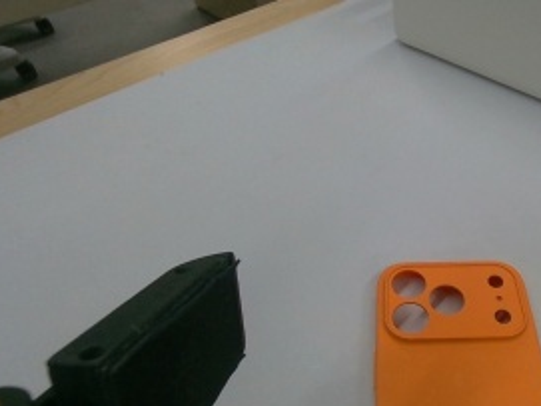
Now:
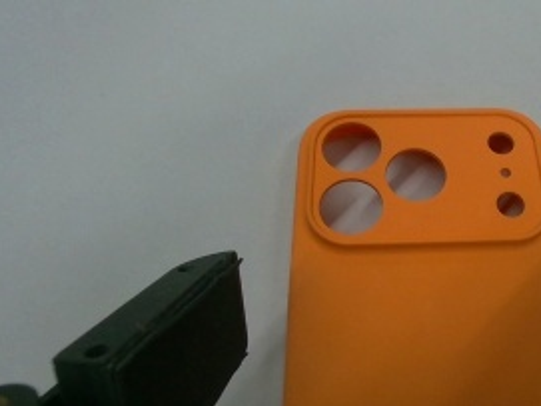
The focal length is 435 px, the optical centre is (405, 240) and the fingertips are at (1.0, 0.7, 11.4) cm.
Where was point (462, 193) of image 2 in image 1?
[474, 309]
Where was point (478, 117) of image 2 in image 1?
[481, 266]
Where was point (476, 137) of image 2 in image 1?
[481, 277]
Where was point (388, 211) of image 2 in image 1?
[431, 319]
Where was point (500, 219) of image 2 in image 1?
[497, 324]
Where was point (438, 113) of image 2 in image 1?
[458, 264]
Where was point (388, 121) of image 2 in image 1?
[429, 269]
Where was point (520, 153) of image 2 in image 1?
[507, 286]
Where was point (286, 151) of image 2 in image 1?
[367, 285]
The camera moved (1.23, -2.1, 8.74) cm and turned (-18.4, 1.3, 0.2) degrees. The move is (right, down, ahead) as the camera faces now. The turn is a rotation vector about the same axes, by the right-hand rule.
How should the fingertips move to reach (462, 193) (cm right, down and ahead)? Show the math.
Match in image 1: (474, 309)
Lens distortion: small
With the camera's turn undone = (474, 309) rotated by (18.4, -1.3, -0.2) degrees = (464, 168)
Shift in y = 168 - 193 = -25 px
Pixels from centre = 168 - 240 = -72 px
Depth = (focal length * move down - pixels from centre * move ahead) / shift = (435 * (-2.1) - (-72) * 8.74) / (-25) = (-913.5 - (-629.28)) / (-25) = -284.22 / (-25) = 11.4 cm
Right of the camera = (x - centre x) * depth / focal length = (462 - 405) * 11.4 / 435 = 1.5 cm
Down from the camera = (y - centre y) * depth / focal length = (193 - 240) * 11.4 / 435 = -1.2 cm
From the fingertips = (right, down, depth) - fingertips = (1.5, -1.2, 11.4) - (1.0, 0.7, 11.4) = (0.5, -1.9, 0.0) cm
Between the fingers? no
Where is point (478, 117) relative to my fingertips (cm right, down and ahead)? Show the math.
Match in image 1: (481, 266)
Lens distortion: small
With the camera's turn undone = (481, 266) rotated by (18.4, -1.3, -0.2) degrees = (473, 124)
Shift in y = 124 - 117 = 7 px, too small to triangulate
Estimated depth: about 13.2 cm
Right of the camera = (x - centre x) * depth / focal length = (478 - 405) * 13.2 / 435 = 2.2 cm
Down from the camera = (y - centre y) * depth / focal length = (117 - 240) * 13.2 / 435 = -3.7 cm
From the fingertips = (right, down, depth) - fingertips = (2.2, -3.7, 13.2) - (1.0, 0.7, 11.4) = (1.2, -4.4, 1.8) cm
Between the fingers? no
